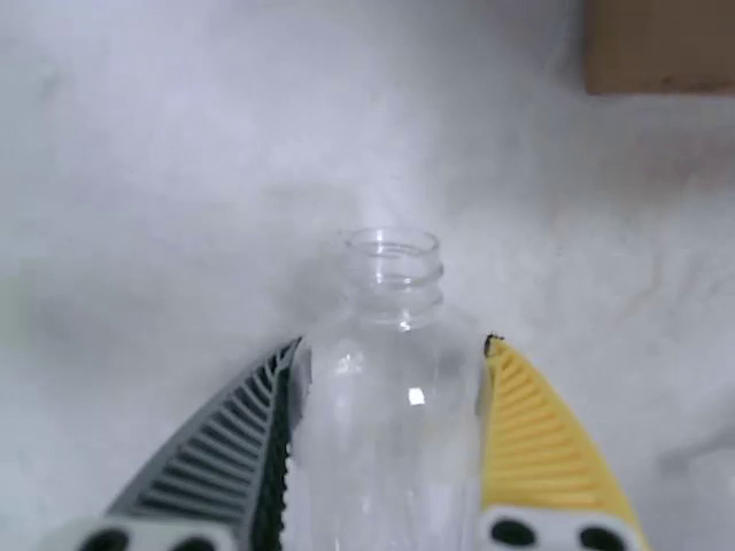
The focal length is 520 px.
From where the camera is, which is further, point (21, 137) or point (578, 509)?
point (21, 137)

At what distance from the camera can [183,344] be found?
5.37 inches

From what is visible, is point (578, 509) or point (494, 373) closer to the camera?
point (578, 509)

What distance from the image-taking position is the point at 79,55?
0.379 ft

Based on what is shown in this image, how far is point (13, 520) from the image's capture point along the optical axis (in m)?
0.155

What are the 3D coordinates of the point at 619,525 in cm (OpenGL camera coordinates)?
(3.9, -3.9, -8.1)

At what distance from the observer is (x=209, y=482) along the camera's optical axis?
0.093 m

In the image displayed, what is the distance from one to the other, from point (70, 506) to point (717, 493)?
18.5 centimetres

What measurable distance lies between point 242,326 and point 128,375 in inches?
1.39

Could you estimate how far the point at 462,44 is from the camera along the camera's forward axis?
0.369ft

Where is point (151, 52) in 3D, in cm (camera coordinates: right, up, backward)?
(-4.8, 5.0, -11.5)

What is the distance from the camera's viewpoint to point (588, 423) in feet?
0.450

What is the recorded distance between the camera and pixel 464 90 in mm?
115

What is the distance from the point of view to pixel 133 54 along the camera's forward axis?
11.5 centimetres

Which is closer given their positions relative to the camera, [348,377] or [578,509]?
[578,509]

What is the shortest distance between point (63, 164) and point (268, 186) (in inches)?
1.91

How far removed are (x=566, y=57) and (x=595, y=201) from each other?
3.2 cm
